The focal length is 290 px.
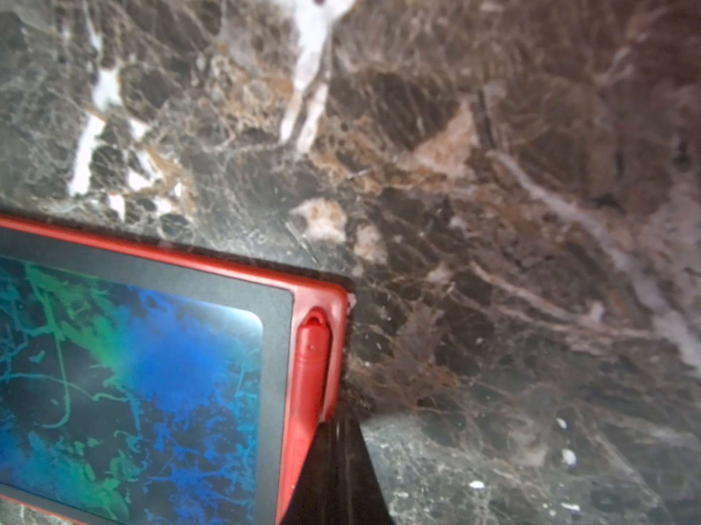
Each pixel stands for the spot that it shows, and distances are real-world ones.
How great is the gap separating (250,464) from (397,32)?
0.436 feet

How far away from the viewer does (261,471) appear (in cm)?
10.6

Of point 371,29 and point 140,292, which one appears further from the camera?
point 140,292

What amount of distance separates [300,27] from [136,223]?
7.2 cm

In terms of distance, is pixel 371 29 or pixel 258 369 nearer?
pixel 371 29

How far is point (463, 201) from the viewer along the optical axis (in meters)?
0.076

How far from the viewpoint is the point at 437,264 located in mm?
81

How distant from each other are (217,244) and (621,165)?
0.338 feet

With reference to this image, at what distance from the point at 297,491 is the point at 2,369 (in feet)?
0.453

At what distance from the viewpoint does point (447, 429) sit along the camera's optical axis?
0.312 ft

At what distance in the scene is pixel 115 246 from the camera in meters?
0.088

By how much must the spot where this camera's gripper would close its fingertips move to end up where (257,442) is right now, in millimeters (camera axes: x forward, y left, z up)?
(8, 28, -8)

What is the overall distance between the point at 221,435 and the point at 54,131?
0.350 feet

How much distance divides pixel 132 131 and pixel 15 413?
13.2cm

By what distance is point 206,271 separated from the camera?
8.6 centimetres

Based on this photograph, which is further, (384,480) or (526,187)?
(384,480)

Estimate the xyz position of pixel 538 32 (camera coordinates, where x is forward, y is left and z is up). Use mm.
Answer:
(64, -39, 44)

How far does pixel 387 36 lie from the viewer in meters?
0.068

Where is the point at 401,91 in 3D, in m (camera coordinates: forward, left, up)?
(0.070, -0.012, 0.037)

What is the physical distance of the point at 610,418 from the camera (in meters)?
0.087

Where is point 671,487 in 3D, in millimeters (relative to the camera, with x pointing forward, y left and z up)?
(90, -93, -61)

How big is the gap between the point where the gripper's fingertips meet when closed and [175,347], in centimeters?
6.0

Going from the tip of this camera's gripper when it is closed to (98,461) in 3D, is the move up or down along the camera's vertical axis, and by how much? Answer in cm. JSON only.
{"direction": "down", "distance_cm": 2.8}

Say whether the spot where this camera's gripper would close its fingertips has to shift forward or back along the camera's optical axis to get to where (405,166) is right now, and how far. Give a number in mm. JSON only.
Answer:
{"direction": "back", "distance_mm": 19}

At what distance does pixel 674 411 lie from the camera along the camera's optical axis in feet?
0.274
